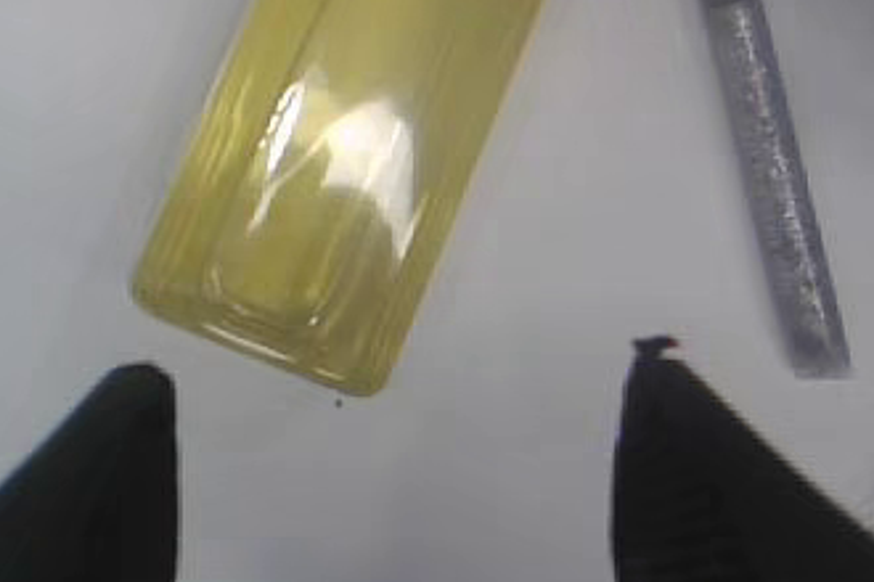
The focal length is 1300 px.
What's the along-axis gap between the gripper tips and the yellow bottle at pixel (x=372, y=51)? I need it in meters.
~0.160m

